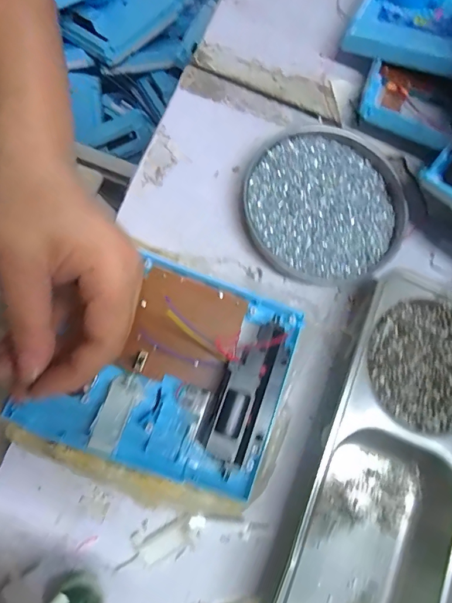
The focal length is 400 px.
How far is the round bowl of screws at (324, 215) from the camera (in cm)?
33.9
